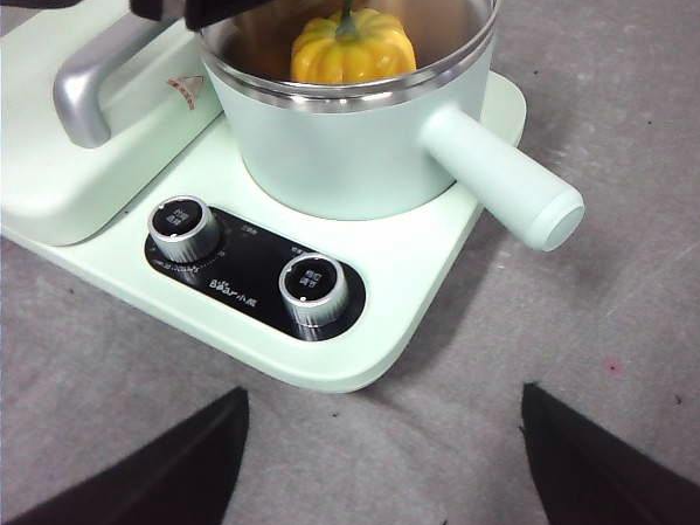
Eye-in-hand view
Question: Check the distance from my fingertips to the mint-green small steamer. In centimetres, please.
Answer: Close to 16.3 cm.

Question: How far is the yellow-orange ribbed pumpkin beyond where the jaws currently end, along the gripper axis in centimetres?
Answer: About 23.2 cm.

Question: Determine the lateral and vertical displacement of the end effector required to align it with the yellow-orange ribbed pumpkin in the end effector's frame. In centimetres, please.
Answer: Slide 1.8 cm left and 8.5 cm up.

